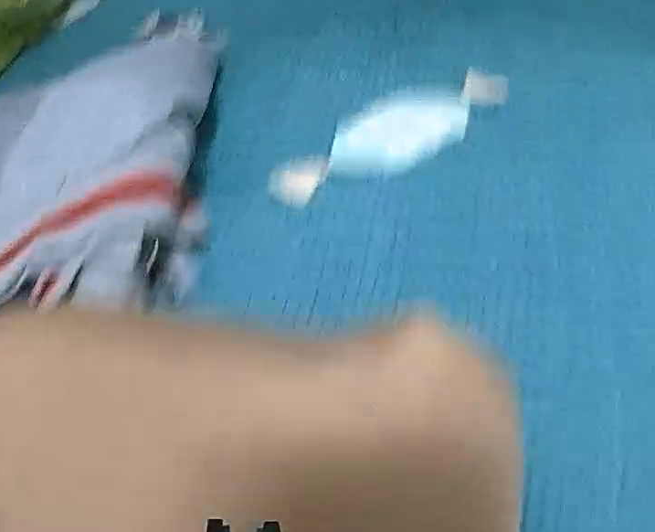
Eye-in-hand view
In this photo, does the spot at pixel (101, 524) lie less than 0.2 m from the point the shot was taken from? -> Yes
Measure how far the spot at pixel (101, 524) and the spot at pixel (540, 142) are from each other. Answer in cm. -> Around 33.4 cm.
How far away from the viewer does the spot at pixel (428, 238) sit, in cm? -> 31.9 cm.
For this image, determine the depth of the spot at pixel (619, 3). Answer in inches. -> Somewhere near 17.6 in.
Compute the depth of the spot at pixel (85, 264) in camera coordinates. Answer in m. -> Roughly 0.317 m from the viewpoint.
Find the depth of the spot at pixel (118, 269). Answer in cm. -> 31.1 cm.
